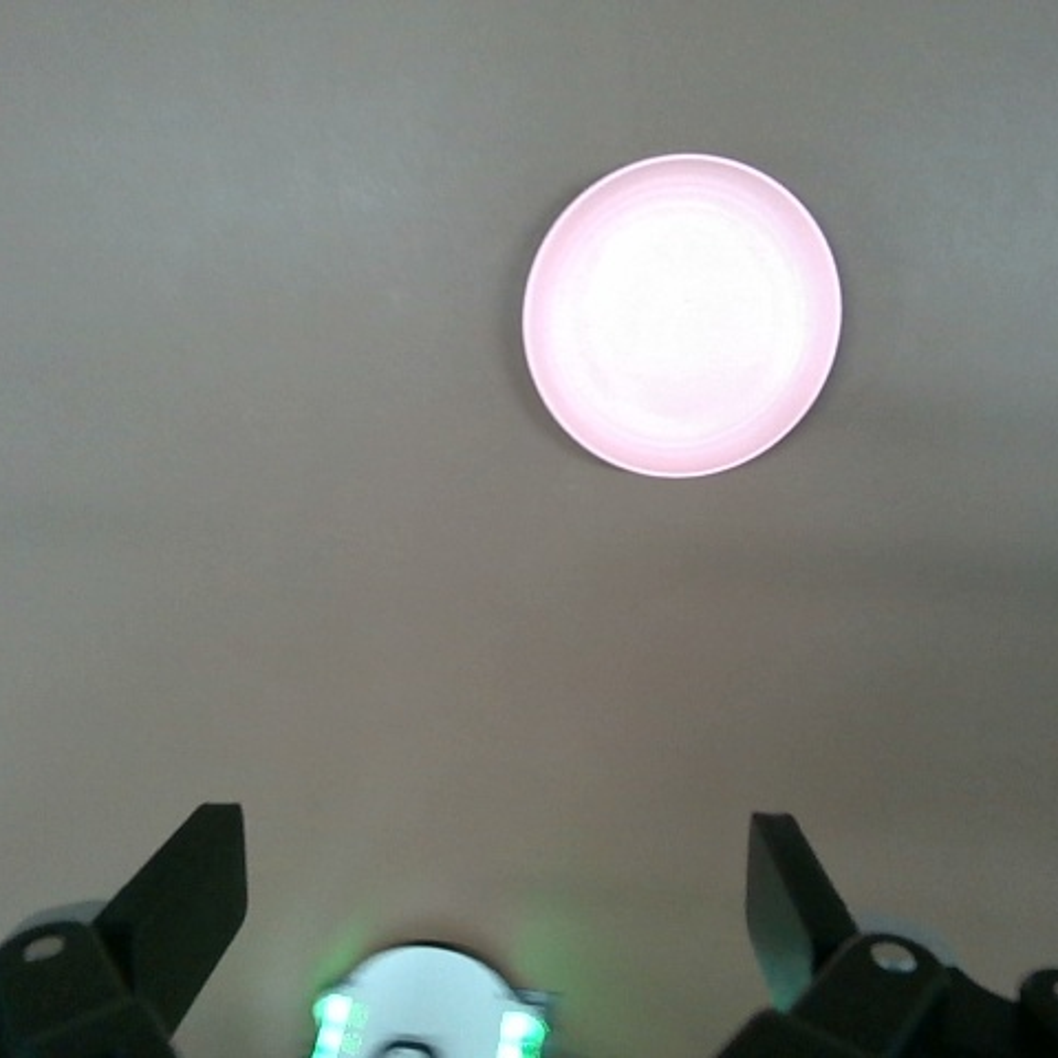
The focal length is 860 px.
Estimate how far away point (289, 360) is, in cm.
58.1
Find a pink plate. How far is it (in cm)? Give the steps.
Position in the image: (684, 307)
Edge pixels: (538, 387), (826, 243)
Apparent size = sqrt((826 - 538)**2 + (387 - 243)**2) = 322 px
Real size ~ 19.8 cm
Distance = focal length * real size / apparent size = 860 * 19.8 / 322 = 52.9 cm
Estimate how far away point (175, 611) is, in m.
0.638
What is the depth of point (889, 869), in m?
0.674
